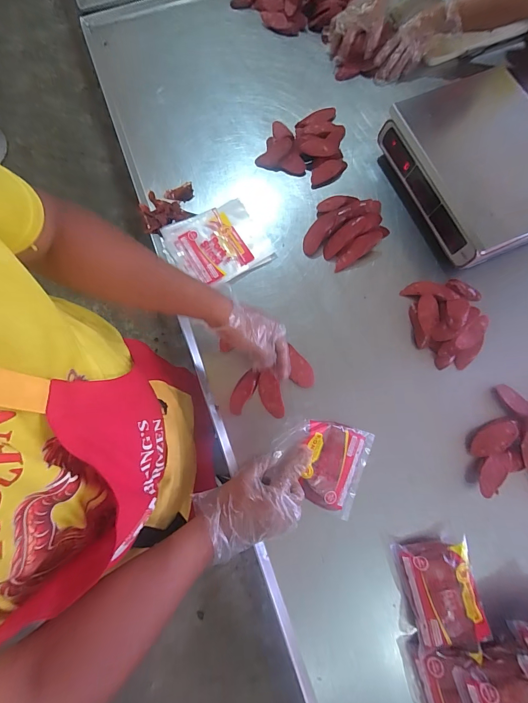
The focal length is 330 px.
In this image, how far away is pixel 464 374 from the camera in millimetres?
636

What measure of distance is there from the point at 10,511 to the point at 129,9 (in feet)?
3.934

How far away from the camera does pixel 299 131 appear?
0.739 m

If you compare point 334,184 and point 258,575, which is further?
point 258,575

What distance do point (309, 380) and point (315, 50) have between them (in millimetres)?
846

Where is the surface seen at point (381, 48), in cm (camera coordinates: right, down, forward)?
(28.8, -74.5, 76.4)

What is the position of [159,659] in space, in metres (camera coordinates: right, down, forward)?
(-0.358, 1.055, 1.193)

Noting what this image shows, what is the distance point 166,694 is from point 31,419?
144.5 cm

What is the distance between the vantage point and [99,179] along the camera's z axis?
5.566ft

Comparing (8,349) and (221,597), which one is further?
(221,597)

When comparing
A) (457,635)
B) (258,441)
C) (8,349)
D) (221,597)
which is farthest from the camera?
(221,597)

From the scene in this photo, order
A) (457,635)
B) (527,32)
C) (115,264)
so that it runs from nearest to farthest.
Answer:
(115,264), (457,635), (527,32)

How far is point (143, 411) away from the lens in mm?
407

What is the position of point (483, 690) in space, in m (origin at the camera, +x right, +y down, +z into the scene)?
(0.304, 0.466, 0.471)

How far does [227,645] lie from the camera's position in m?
1.231

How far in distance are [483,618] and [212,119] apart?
1.090 metres

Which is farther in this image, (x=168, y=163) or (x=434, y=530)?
(x=168, y=163)

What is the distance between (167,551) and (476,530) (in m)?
0.520

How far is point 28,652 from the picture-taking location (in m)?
0.338

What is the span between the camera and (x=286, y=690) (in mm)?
1206

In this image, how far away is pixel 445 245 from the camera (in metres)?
0.650

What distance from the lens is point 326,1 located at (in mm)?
819

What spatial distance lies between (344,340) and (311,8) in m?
0.901
